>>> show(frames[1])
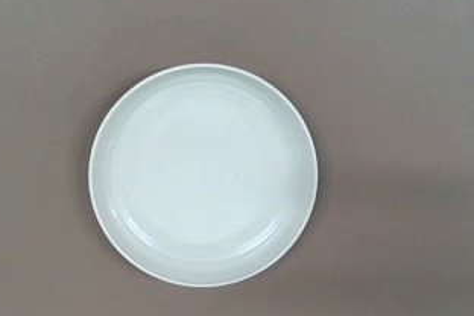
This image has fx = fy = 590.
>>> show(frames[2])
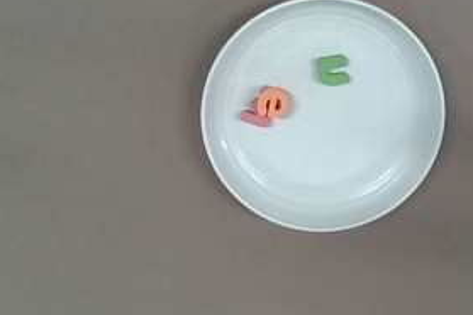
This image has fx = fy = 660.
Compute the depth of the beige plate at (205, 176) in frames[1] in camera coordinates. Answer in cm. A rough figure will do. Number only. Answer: 53
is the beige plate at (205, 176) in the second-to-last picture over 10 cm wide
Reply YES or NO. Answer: YES
